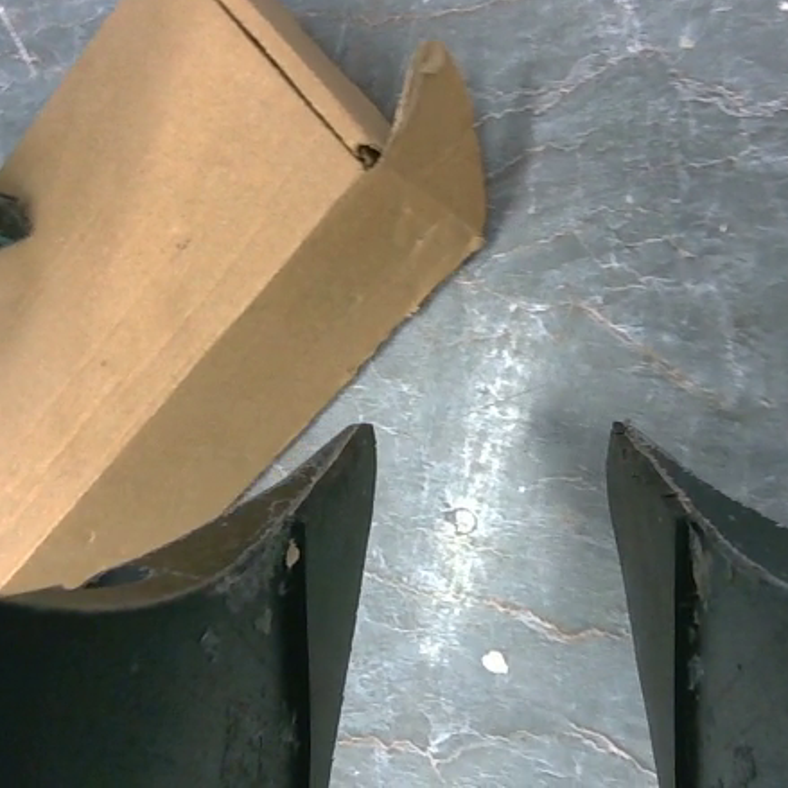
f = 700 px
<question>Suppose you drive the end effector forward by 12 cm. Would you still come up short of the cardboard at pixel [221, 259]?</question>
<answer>No</answer>
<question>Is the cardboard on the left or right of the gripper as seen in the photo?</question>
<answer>Left</answer>
